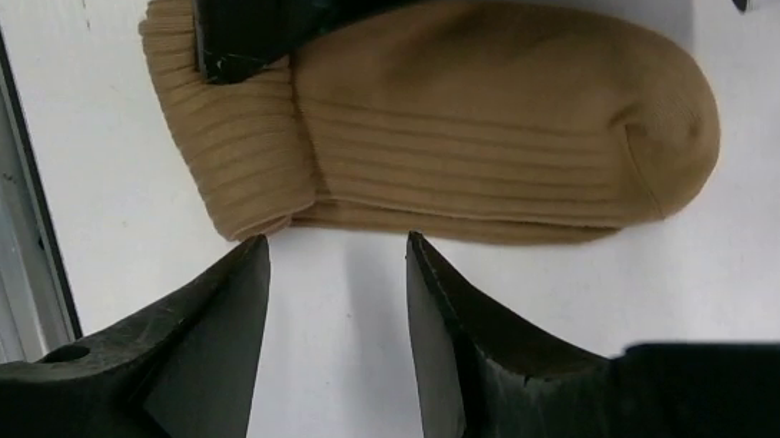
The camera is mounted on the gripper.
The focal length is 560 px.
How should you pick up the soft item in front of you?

Pinch a fold of the fabric and lift

If I wanted my jaws lined up with the tan sock at (488, 118), how far would I slide sideways? Report lengths in centimetres. Answer in JSON. Count right as positive.

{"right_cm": 5.1}

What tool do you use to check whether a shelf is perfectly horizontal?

A spirit level

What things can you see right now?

Brown socks, white surface, black gripper parts

From the tips of the fingers, how far forward along the approach axis is the tan sock at (488, 118)? Report lengths in centimetres. Answer in JSON.

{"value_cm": 6.0}

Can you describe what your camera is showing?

A folded brown ribbed sock bundle lies on a white surface, with black gripper parts in the foreground.

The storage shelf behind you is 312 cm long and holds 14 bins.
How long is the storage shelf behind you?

312 cm

